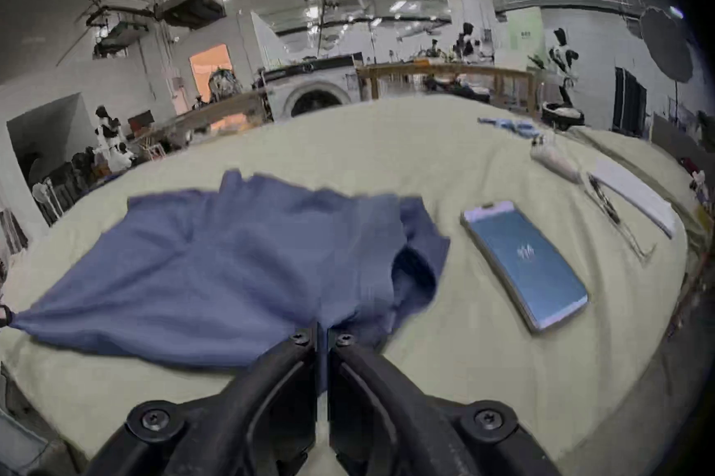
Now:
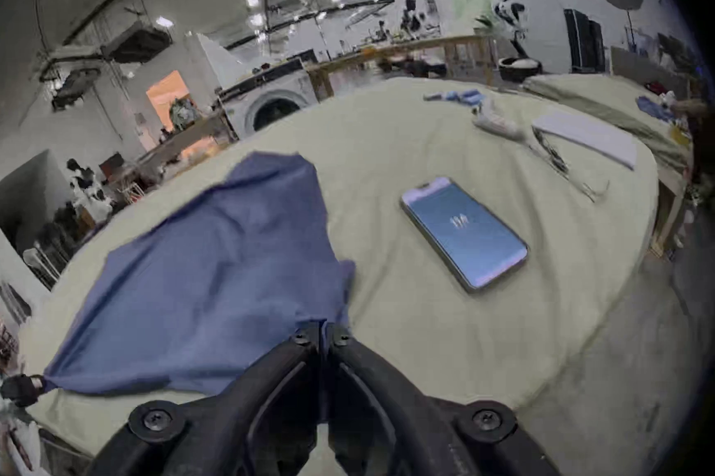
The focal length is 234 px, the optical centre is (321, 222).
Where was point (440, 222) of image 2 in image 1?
[504, 249]
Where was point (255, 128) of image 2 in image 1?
[292, 114]
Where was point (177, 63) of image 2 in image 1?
[226, 37]
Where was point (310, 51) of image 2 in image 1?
[359, 54]
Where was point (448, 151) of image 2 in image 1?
[507, 176]
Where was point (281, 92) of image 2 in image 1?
[326, 84]
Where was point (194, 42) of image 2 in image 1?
[246, 20]
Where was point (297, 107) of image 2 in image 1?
[339, 103]
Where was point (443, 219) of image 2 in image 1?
[508, 247]
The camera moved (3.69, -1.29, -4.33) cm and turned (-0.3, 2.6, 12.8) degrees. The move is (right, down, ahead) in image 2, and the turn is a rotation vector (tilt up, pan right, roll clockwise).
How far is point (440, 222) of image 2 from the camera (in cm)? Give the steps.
Same point in image 1: (504, 249)
Lens distortion: too large to triangulate
Estimated depth: about 21.7 cm
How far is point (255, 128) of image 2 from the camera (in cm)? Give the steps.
Same point in image 1: (292, 114)
Lens distortion: too large to triangulate
Estimated depth: about 145.7 cm
